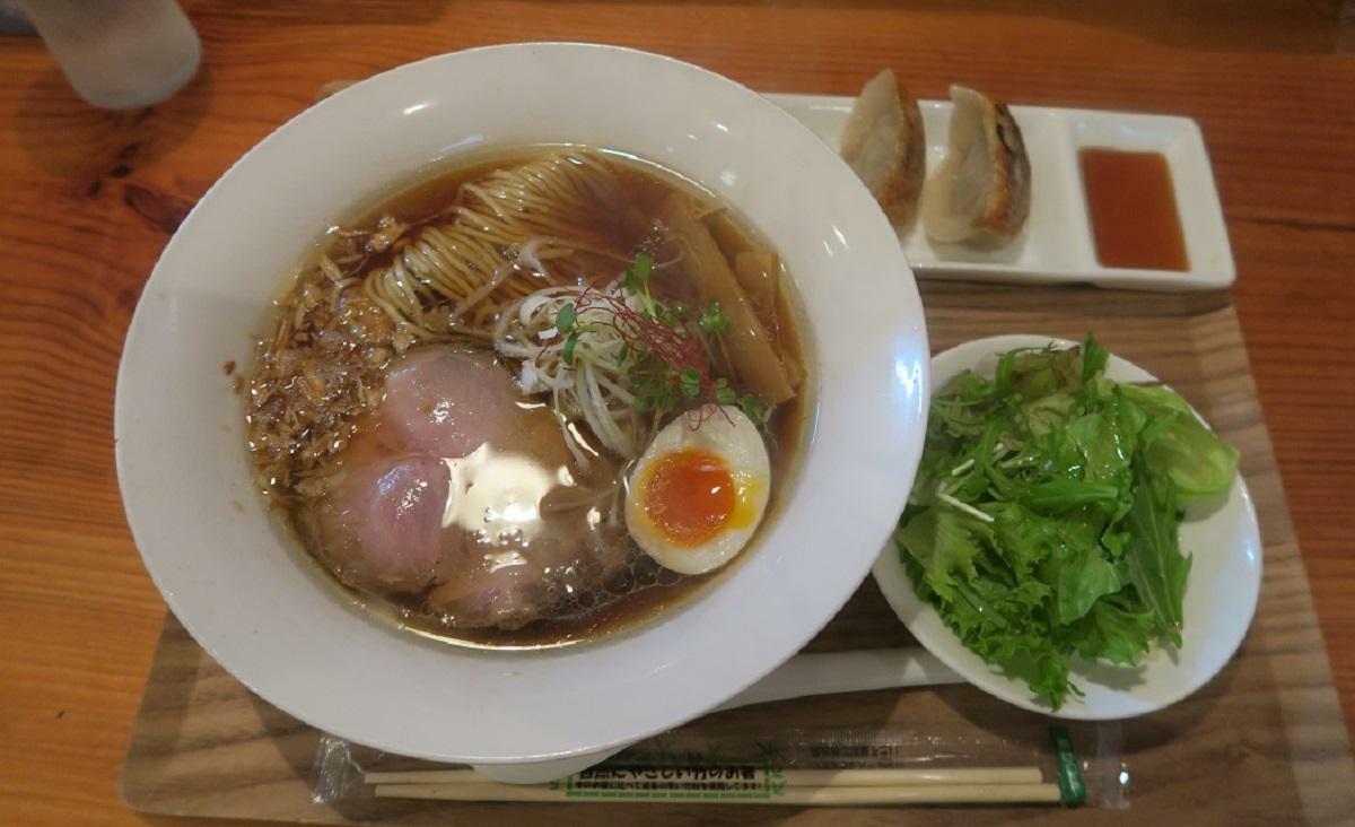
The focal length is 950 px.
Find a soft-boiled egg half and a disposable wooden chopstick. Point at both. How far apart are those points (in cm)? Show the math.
Soft-boiled egg half: pixel (699, 489), depth ≈ 27.5 cm
Disposable wooden chopstick: pixel (748, 798), depth ≈ 28.1 cm
Gap in the image plane ≈ 9.2 cm
Depth gap = 28.1 - 27.5 = 0.6 cm
Total distance = √(gap in the image plane² + depth gap²) = √(9.2² + 0.6²) = 9.2 cm
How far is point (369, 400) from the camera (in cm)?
29.1
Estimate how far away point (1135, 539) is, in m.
0.29
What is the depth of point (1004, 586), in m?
0.29
